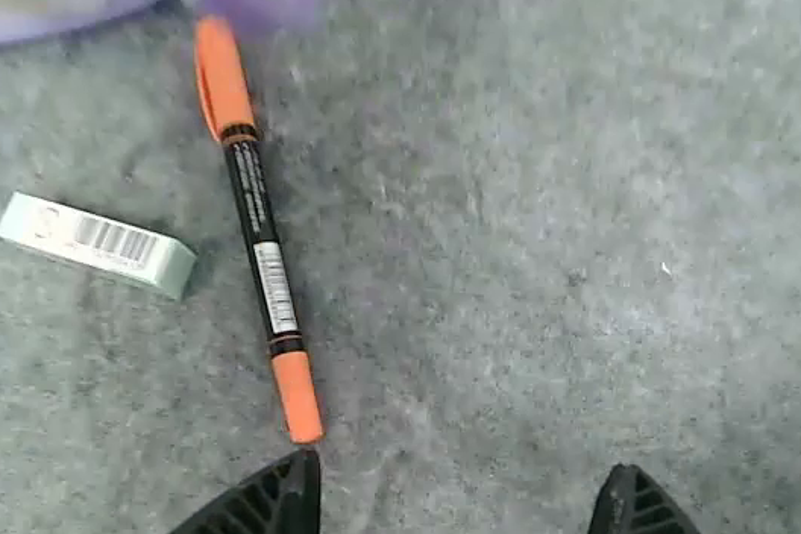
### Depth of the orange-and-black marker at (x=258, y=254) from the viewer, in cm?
Approximately 20.6 centimetres.

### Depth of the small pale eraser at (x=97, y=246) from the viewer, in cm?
Approximately 20.7 centimetres.

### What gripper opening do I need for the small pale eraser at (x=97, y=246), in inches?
Around 0.6 inches, I'd say.

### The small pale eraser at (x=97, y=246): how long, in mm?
62 millimetres, roughly.

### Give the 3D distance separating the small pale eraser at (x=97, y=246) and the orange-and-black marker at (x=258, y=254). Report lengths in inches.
That's roughly 1.9 inches.

